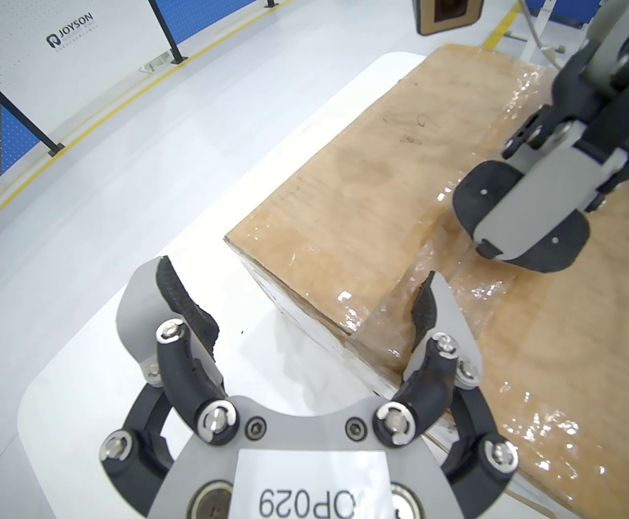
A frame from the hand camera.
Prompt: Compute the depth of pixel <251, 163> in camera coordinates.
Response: 54.3 inches.

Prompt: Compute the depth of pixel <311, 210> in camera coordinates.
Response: 5.8 inches.

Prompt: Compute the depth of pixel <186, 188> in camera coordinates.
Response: 53.3 inches.

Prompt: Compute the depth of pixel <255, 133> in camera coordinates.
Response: 59.0 inches.

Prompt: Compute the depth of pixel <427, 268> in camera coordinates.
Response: 4.8 inches.

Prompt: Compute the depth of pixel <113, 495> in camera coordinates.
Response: 8.6 inches.

